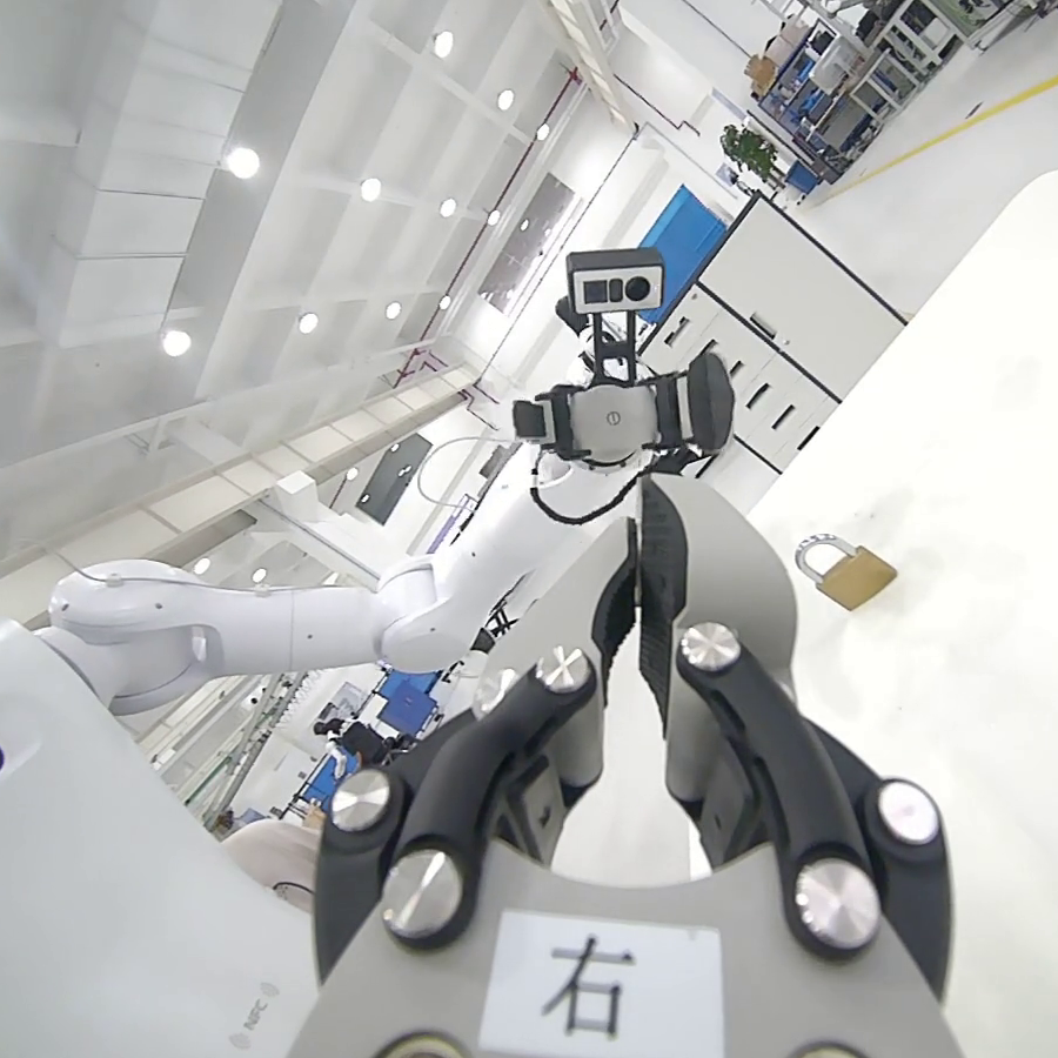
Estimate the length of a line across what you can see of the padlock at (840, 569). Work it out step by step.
Physical span: about 4.1 cm
Opposite edges: (824, 594), (858, 545)
Span in pixels = sqrt((858 - 824)^2 + (594 - 545)^2) = 60 px
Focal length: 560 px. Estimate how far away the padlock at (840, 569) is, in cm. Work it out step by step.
Depth = focal length * physical span / span in pixels = 560 * 4.1 / 60 = 38.3 cm
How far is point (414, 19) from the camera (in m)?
3.85
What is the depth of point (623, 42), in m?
5.63
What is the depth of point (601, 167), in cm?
587.7
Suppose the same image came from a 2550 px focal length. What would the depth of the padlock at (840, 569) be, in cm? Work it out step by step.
Depth = focal length * physical span / span in pixels = 2550 * 4.1 / 60 = 174.2 cm
